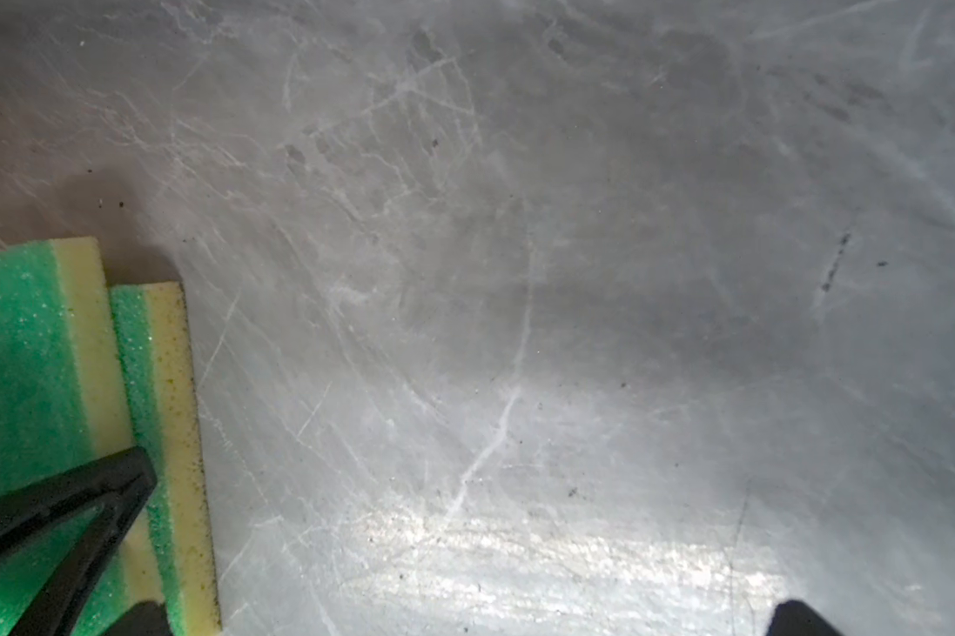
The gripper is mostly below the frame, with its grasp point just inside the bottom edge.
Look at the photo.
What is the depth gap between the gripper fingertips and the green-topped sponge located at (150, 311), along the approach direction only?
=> About 10.1 centimeters
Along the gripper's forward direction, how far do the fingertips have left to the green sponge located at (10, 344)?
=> About 8.6 centimeters
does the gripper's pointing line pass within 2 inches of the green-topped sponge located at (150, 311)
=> Nope
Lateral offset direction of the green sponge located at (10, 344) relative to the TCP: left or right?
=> Left
